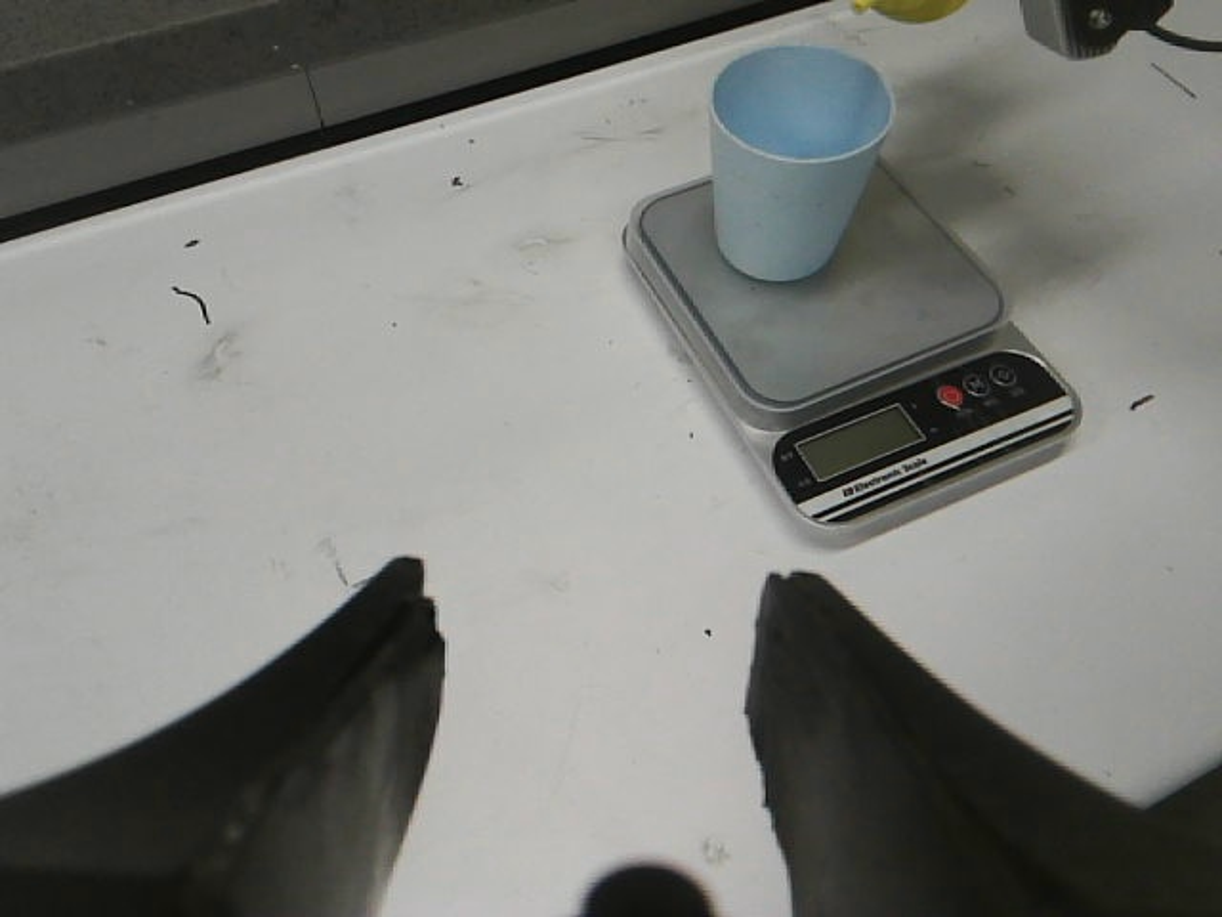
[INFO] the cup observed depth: 423 millimeters
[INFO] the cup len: 98 millimeters
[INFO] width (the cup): 65 millimeters
